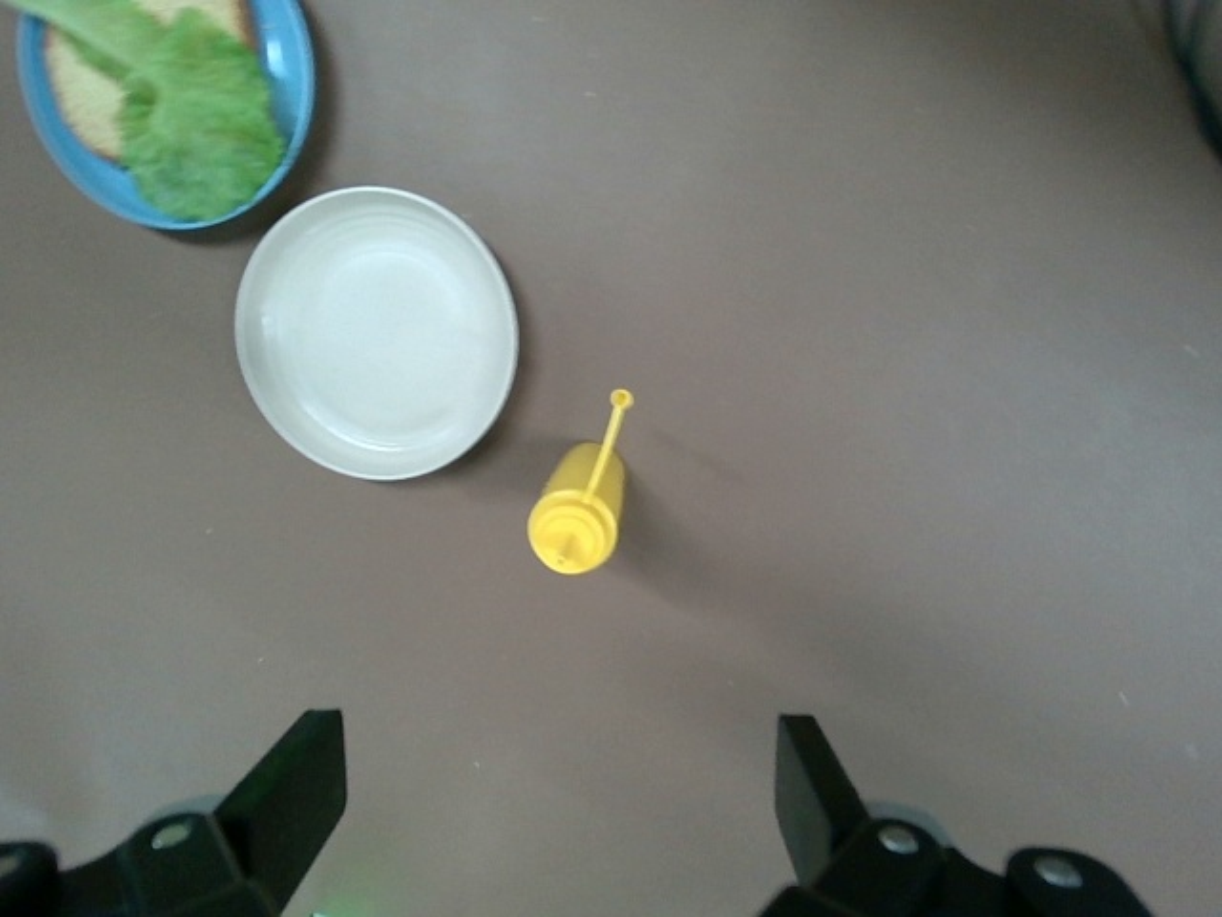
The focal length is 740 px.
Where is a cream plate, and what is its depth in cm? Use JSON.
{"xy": [375, 329], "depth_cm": 52.3}
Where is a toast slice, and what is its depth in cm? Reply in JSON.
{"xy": [86, 94], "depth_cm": 49.0}
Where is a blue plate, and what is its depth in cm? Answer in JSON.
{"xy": [281, 37], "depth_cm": 48.3}
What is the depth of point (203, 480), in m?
0.564
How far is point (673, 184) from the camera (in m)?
0.492
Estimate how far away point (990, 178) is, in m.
0.475
